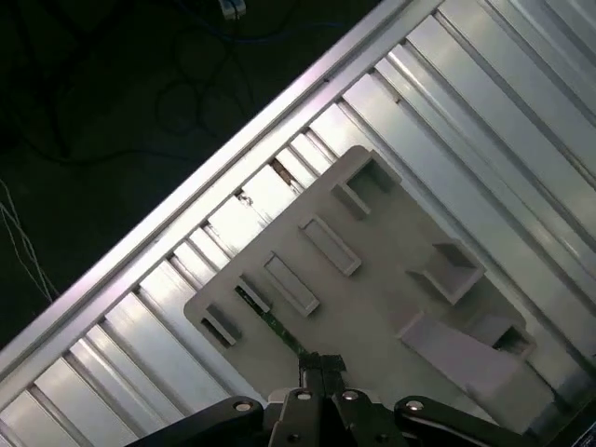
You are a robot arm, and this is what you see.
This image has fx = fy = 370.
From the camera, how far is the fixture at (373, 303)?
12.2 in
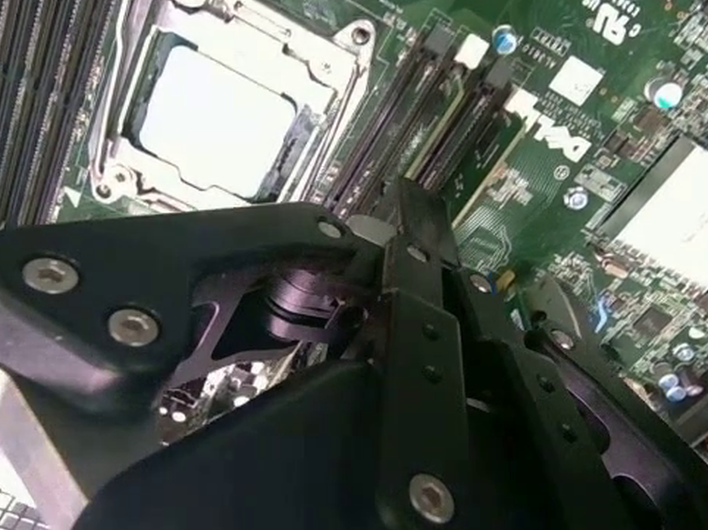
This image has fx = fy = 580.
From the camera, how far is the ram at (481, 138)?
7.2 in
